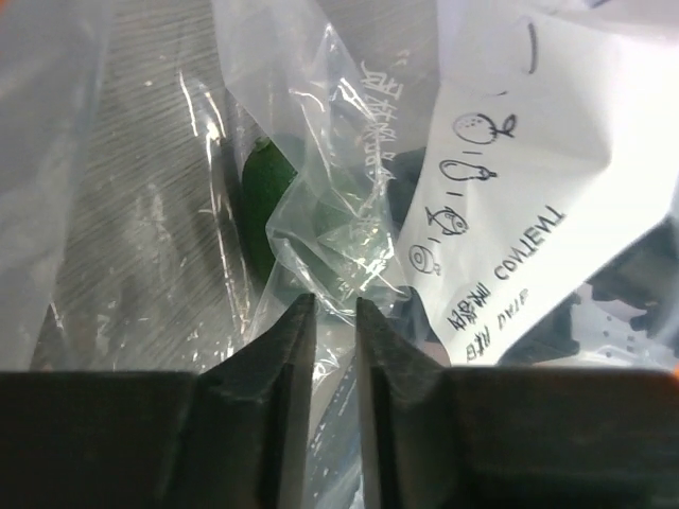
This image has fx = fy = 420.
which farther pixel (190,222) or pixel (151,82) - Pixel (190,222).
camera proximity pixel (159,197) vs pixel (36,125) - Pixel (36,125).
camera-to-pixel (34,144) distance - 0.107 meters.
measured depth of pixel (209,45) - 0.160 meters.
pixel (246,194) depth estimate - 0.183 meters.
